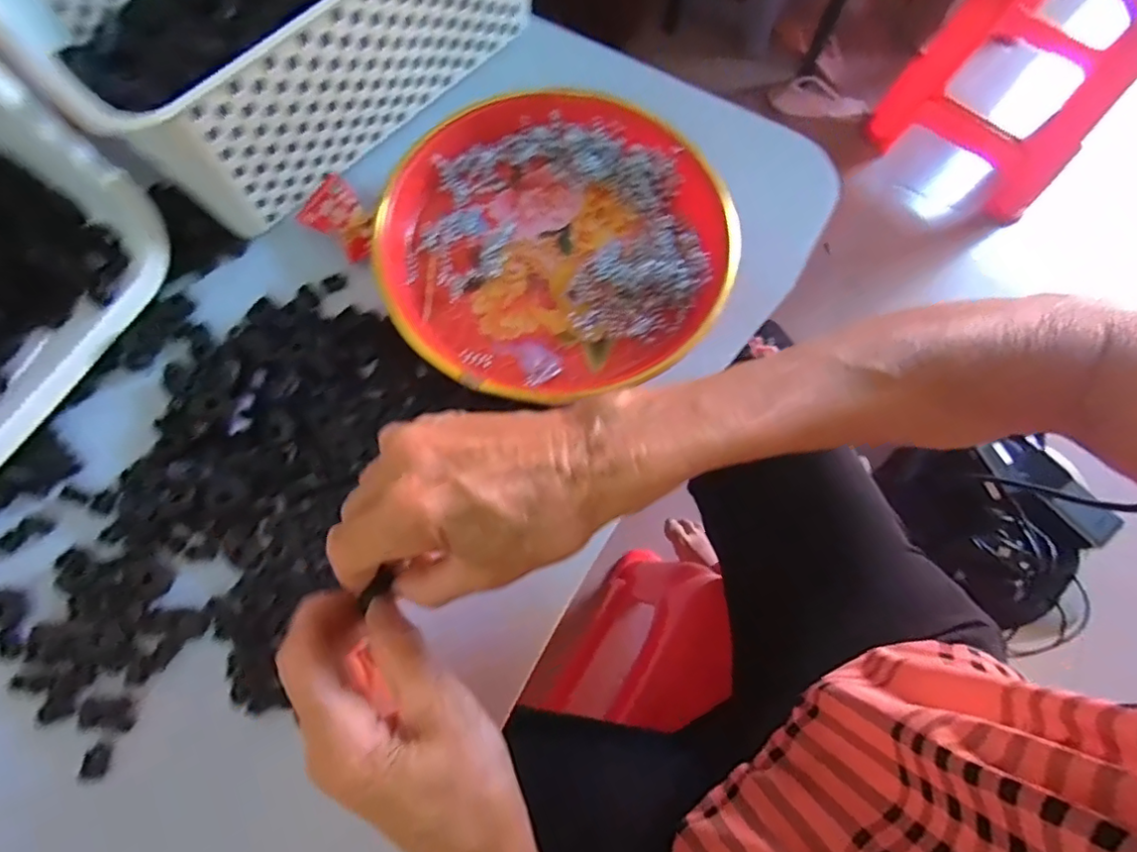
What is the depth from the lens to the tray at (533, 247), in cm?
36.8
